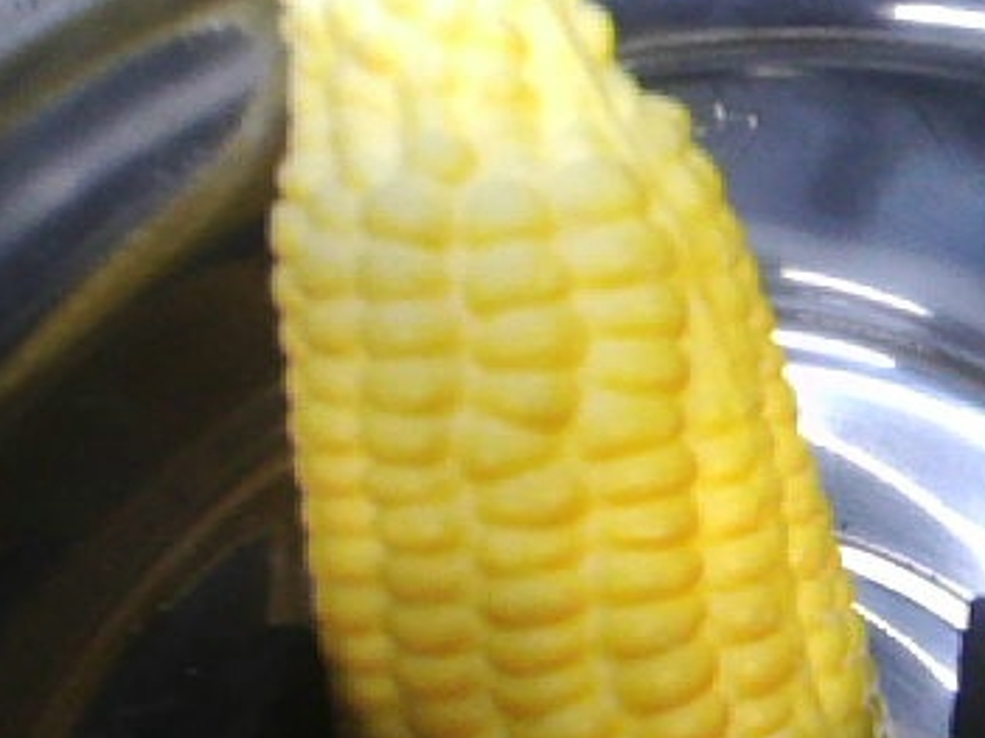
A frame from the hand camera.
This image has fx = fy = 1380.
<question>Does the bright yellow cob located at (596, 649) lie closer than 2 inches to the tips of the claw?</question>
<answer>Yep</answer>
